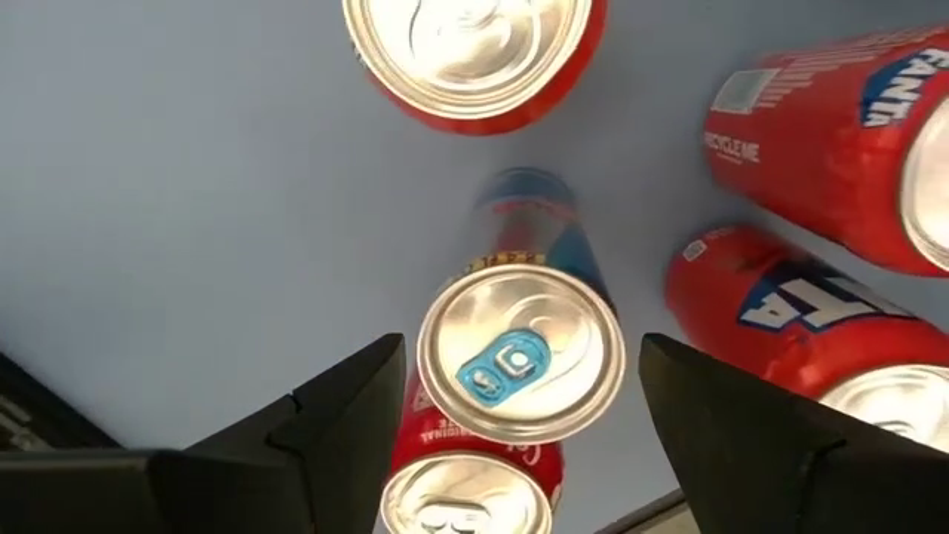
For someone behind the camera facing the same way, is the red can at (828,119) on their left-hand side?
No
If I poke the right side of the red can at (828,119), as seen in the image, does it move closer to the blue-and-silver can at (522,350)?
Yes
